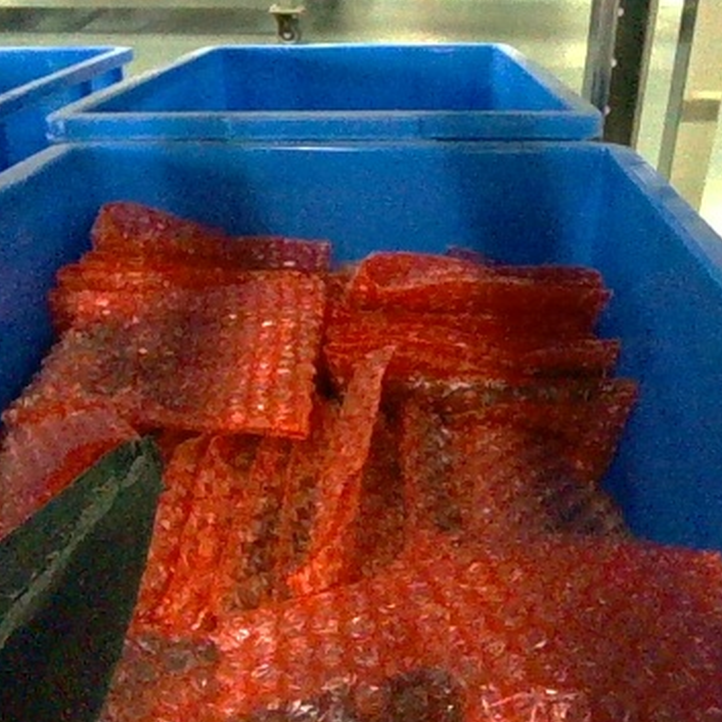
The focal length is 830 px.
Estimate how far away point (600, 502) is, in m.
0.390
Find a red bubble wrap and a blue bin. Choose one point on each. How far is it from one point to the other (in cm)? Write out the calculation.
Red bubble wrap: pixel (219, 361), depth ≈ 38.5 cm
Blue bin: pixel (238, 91), depth ≈ 94.6 cm
Offset across the image ≈ 27.5 cm
Depth offset = 94.6 - 38.5 = 56.1 cm
Straight-line distance = √(offset across the image² + depth offset²) = √(27.5² + 56.1²) = 62.5 cm
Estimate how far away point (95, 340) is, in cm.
41.4
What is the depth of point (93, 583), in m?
0.082
